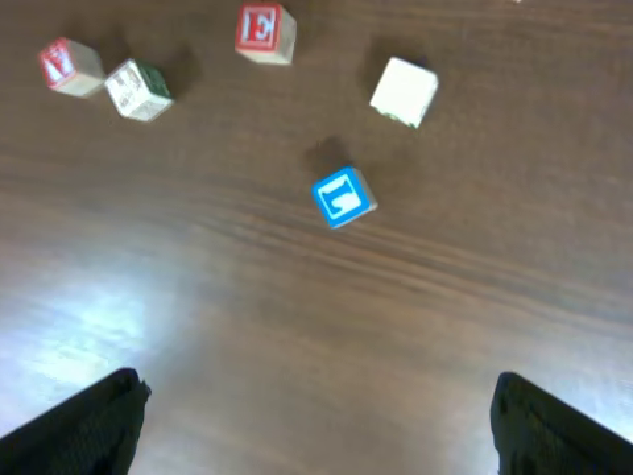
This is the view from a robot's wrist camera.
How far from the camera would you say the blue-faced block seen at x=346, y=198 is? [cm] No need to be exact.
27 centimeters, roughly.
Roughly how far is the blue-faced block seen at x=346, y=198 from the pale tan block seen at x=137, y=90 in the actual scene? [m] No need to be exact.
Looks like 0.18 meters.
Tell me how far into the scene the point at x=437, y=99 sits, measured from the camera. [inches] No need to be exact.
Around 11 inches.
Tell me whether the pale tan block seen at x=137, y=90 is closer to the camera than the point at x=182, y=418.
yes
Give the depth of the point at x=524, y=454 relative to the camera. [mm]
Somewhere near 81 millimeters.
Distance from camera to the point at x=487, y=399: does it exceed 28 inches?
no
